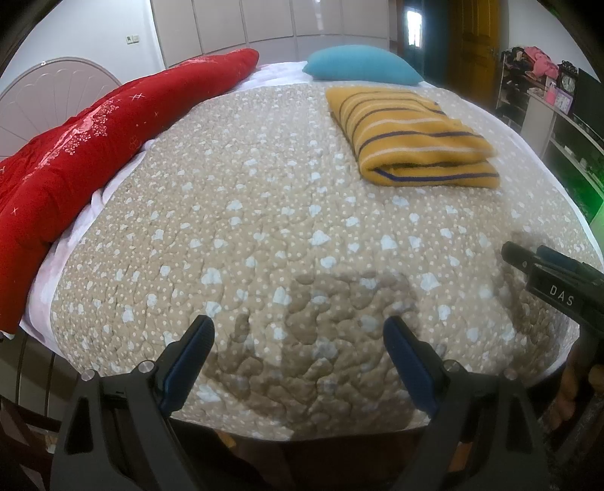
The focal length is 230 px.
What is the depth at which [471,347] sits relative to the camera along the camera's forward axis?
5.00 inches

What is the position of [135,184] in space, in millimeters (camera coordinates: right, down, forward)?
(-279, -114, 310)

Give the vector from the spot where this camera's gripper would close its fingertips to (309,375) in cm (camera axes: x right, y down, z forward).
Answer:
(0.7, 4.5, 0.3)

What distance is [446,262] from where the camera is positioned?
0.547 ft

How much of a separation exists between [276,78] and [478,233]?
3.087 feet

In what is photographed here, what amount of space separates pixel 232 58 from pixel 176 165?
82.9cm

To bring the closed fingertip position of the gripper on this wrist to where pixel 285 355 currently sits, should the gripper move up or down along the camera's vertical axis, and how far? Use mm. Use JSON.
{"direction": "down", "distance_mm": 33}

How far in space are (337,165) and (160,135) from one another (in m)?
0.434

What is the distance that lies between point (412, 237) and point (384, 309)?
0.073m

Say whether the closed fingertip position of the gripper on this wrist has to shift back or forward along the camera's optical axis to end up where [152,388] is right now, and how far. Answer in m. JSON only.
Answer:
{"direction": "back", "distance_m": 0.073}

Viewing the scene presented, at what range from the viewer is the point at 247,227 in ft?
0.696

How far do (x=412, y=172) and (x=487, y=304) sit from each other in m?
0.156

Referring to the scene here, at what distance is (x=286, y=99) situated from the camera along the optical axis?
0.482 m

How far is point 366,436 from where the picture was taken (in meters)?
0.111

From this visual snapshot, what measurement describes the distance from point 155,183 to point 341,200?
282 millimetres

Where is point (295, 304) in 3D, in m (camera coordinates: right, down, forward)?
(-0.003, 0.037, 0.159)

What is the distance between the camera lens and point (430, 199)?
214 millimetres

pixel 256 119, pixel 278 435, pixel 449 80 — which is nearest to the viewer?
pixel 278 435

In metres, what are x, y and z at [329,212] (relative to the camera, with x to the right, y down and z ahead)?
(0.028, -0.037, 0.218)

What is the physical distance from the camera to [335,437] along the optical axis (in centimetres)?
11.3

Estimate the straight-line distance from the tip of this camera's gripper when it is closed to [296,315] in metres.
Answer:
0.025

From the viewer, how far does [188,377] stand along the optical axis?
0.248 ft

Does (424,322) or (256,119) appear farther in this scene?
(256,119)

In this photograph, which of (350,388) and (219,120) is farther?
(219,120)

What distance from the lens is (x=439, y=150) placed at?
21.0 centimetres

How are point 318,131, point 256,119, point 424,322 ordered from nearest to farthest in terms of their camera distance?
point 424,322, point 318,131, point 256,119

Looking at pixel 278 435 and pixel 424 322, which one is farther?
pixel 424 322
